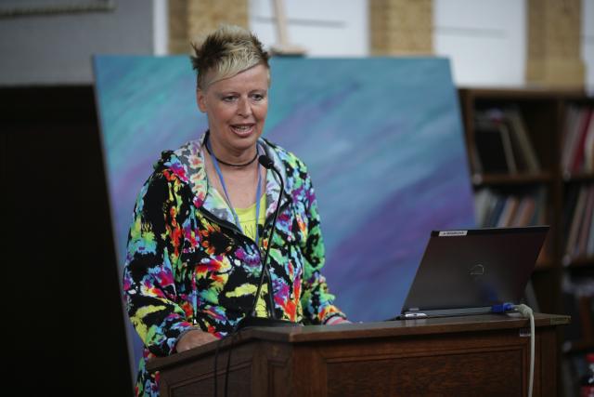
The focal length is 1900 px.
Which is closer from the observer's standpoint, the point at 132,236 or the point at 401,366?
the point at 401,366

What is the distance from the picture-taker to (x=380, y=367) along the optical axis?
14.1 feet

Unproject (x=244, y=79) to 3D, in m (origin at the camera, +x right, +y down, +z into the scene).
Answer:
(-0.15, -0.34, 5.38)

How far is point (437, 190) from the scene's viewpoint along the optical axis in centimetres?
1003

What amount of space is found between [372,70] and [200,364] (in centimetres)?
541

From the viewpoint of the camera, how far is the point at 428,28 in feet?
38.6

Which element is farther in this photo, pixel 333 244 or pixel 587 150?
pixel 587 150

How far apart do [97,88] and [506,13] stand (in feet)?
16.0

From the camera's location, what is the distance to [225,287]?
204 inches

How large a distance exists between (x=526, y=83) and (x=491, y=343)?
27.3 ft

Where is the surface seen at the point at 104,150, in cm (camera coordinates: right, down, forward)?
(-85, -21, 842)

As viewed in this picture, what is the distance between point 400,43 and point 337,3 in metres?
0.52

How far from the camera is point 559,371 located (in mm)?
11398

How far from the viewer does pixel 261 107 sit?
17.9ft

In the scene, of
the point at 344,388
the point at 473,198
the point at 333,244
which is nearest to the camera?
the point at 344,388

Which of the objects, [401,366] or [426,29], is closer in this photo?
[401,366]

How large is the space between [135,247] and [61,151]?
546 centimetres

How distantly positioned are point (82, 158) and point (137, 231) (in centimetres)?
540

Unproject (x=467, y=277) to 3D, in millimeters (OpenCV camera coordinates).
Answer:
(436, 202, 4875)

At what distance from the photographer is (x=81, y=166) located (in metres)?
10.5

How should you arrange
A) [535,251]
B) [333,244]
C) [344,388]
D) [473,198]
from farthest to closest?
[473,198]
[333,244]
[535,251]
[344,388]

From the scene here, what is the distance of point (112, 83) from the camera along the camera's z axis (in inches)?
339

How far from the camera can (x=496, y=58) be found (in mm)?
12594
